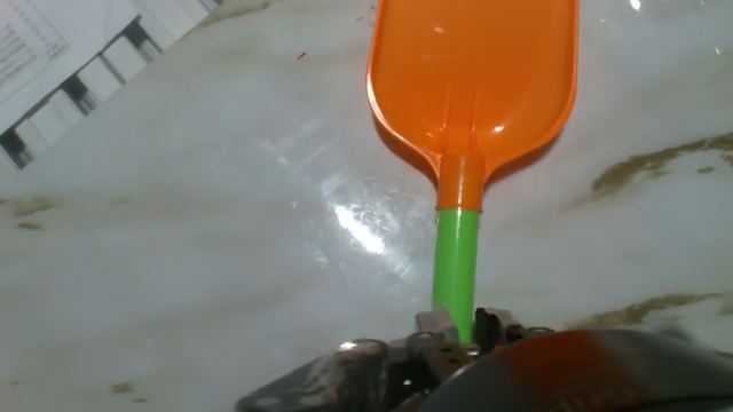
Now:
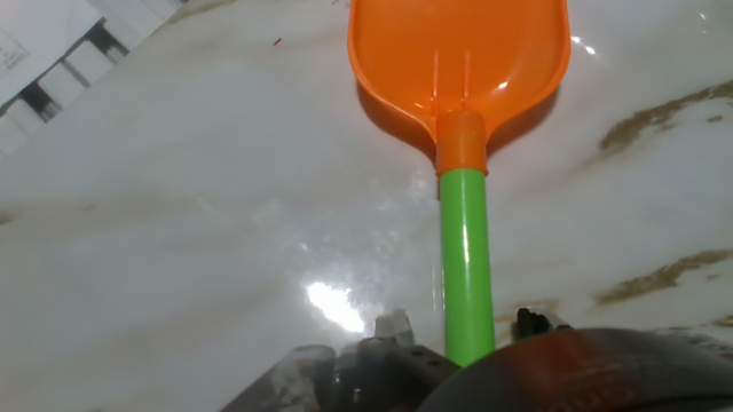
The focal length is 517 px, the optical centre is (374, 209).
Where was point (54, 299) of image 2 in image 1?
[89, 281]
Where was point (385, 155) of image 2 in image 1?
[393, 176]
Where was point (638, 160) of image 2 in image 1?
[626, 203]
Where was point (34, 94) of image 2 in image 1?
[74, 85]
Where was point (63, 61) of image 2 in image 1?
[101, 55]
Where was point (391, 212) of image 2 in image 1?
[393, 230]
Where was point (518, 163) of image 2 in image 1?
[514, 195]
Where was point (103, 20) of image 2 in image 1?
[139, 17]
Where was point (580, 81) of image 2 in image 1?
[583, 121]
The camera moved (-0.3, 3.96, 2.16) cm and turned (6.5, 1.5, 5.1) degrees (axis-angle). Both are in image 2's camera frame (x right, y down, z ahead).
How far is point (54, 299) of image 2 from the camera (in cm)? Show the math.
Match in image 1: (89, 281)
Lens distortion: small
With the camera's turn undone = (89, 281) rotated by (-6.5, -1.5, -5.1) degrees = (74, 371)
Disparity in y = 371 − 299 = 72 px
Pixels from centre = 371 − 209 = 162 px
Depth = (focal length × move down − pixels from centre × move ahead) ÷ disparity = (517 × 3.96 − 162 × 2.16) ÷ 72 = (2047.32 − 349.92) ÷ 72 = 1697.4 ÷ 72 = 23.6 cm
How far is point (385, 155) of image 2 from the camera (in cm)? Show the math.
Match in image 1: (393, 176)
Lens distortion: small
With the camera's turn undone = (393, 176) rotated by (-6.5, -1.5, -5.1) degrees = (379, 234)
Disparity in y = 234 − 155 = 79 px
Pixels from centre = 234 − 209 = 25 px
Depth = (focal length × move down − pixels from centre × move ahead) ÷ disparity = (517 × 3.96 − 25 × 2.16) ÷ 79 = (2047.32 − 54) ÷ 79 = 1993.32 ÷ 79 = 25.2 cm
